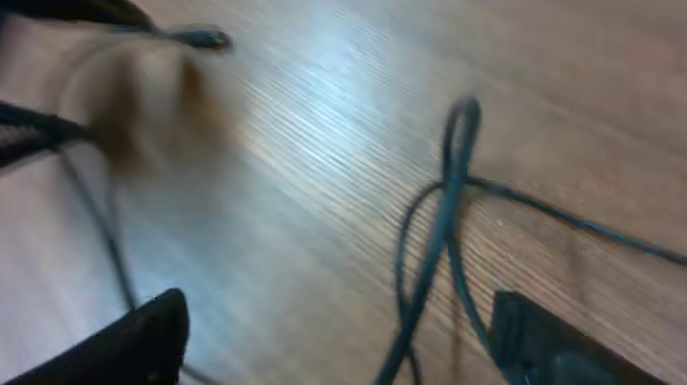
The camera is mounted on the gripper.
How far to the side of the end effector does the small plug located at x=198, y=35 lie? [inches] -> For the fingers to line up with the small plug located at x=198, y=35, the hand should shift 3.7 inches to the left.
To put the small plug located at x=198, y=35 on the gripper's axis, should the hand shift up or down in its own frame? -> In the end effector's frame, the vertical direction toward the small plug located at x=198, y=35 is up.
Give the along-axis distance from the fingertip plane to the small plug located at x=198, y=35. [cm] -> Along the gripper's pointing direction, the small plug located at x=198, y=35 lies ahead of the fingertips by 18.4 centimeters.
